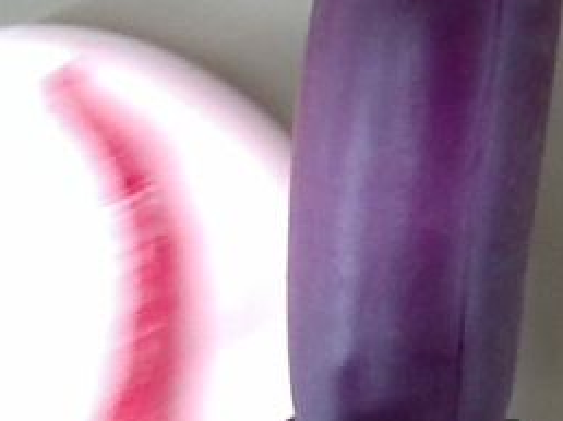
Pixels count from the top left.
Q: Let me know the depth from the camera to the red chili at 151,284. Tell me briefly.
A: 317 mm, roughly.
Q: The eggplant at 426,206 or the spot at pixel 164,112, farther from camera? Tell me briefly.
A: The spot at pixel 164,112 lies farther out.
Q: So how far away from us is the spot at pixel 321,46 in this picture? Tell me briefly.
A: It's about 117 mm away.
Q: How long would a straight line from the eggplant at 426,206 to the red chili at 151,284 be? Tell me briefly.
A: Estimated: 218 mm.
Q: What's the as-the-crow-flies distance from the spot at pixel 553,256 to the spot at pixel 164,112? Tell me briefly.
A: That's roughly 137 mm.
